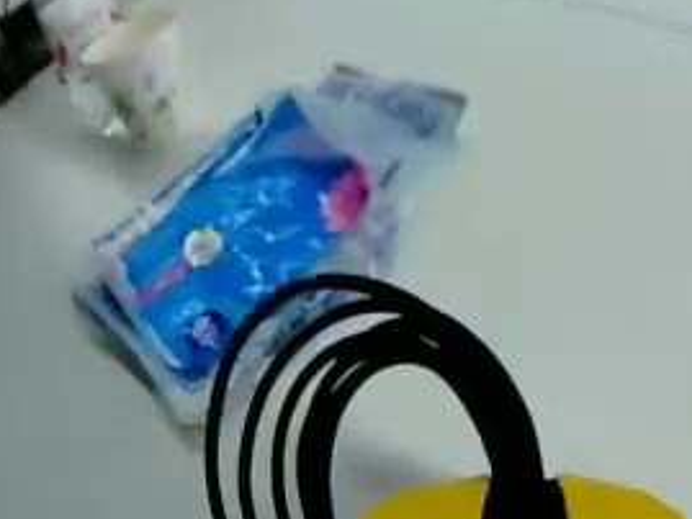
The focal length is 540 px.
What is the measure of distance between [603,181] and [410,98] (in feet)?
0.380

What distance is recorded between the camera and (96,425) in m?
0.237

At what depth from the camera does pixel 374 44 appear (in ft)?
1.280

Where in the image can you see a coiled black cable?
(351,422)

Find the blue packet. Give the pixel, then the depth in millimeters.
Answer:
(263,232), 261 millimeters

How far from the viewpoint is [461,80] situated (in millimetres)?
334

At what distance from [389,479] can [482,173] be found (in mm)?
164

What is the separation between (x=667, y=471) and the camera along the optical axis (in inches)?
6.26

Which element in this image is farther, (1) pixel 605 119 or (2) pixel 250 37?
(2) pixel 250 37

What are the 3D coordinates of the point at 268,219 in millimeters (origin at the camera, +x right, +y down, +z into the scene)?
(-38, -19, 263)

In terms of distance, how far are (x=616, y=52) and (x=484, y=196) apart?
0.168 meters

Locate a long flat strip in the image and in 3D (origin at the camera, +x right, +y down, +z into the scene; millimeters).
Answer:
(662, 16), at (239, -194, 342)

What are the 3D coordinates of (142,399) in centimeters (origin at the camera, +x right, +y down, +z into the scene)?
(-9.9, 6.5, 24.0)

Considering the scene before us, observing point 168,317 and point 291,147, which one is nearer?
point 168,317

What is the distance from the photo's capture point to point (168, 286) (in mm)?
247

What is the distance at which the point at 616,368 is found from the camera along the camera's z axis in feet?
0.625

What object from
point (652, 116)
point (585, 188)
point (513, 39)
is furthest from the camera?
point (513, 39)

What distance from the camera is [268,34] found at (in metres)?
0.445

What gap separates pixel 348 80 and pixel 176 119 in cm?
12.4

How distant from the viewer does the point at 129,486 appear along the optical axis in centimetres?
21.4
